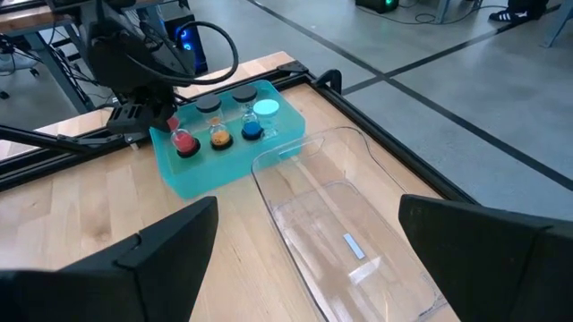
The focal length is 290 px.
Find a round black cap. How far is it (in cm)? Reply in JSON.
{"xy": [208, 103], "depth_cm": 51.1}
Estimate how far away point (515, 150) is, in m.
1.639
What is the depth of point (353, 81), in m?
2.273
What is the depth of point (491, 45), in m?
2.509
